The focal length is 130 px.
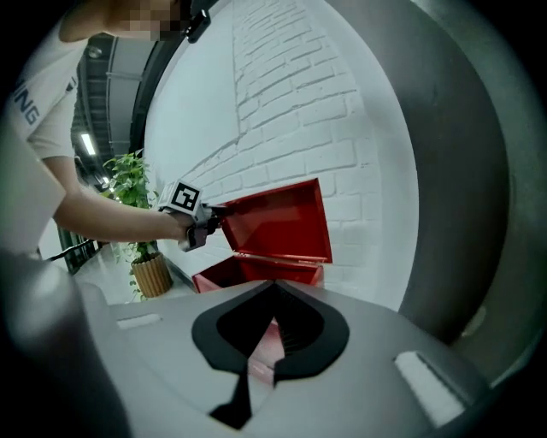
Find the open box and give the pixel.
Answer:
(256, 266)

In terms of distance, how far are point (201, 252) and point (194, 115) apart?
2.718 feet

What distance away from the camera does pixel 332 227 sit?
30.4cm

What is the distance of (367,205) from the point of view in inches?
9.77

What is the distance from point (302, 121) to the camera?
11.16 inches

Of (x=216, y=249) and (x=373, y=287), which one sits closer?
(x=373, y=287)

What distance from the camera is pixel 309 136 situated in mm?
284

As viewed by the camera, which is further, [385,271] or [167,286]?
[167,286]

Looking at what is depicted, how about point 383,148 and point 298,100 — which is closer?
point 383,148

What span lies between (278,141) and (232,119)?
0.240 meters

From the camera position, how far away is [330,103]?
23.4cm

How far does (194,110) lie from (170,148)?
468 millimetres

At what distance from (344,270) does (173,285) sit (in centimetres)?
180.9

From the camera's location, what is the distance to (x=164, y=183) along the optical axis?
1.008m

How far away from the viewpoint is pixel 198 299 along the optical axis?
0.067m

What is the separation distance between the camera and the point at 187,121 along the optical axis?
23.16 inches

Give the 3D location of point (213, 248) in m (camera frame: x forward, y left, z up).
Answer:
(0.660, 0.335, -0.170)

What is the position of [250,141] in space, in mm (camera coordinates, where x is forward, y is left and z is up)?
(383, 77, 247)
